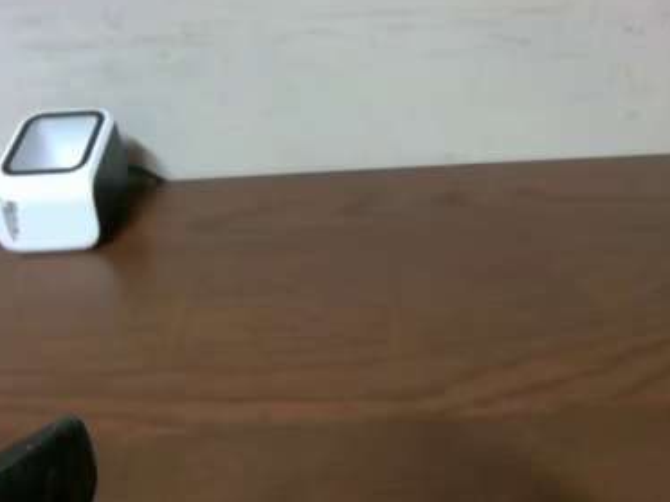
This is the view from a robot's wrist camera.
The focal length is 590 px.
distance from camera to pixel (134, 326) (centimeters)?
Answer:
40.3 cm from the camera.
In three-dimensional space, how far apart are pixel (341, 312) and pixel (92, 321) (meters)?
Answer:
They're about 0.171 m apart.
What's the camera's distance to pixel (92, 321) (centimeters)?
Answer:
Its depth is about 41.4 cm.
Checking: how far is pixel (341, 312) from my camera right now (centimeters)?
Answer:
39.5 cm.
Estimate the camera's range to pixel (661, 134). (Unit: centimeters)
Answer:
It's about 56.6 cm away.
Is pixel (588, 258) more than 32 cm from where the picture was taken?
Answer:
yes
